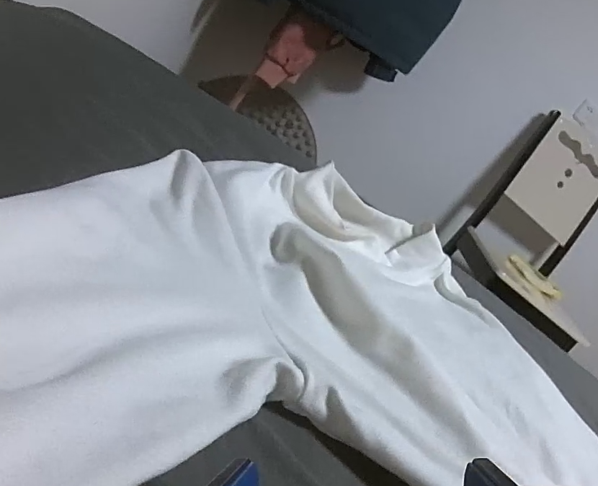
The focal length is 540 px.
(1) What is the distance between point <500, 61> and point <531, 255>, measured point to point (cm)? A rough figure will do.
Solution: Approx. 75 cm
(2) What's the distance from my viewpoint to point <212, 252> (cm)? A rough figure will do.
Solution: Approx. 28 cm
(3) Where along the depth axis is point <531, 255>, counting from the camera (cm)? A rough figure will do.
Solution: Approx. 197 cm
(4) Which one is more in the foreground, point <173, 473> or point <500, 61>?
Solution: Point <173, 473>
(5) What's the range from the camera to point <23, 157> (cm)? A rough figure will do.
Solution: Approx. 24 cm
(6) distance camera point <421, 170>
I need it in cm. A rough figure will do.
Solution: Approx. 192 cm
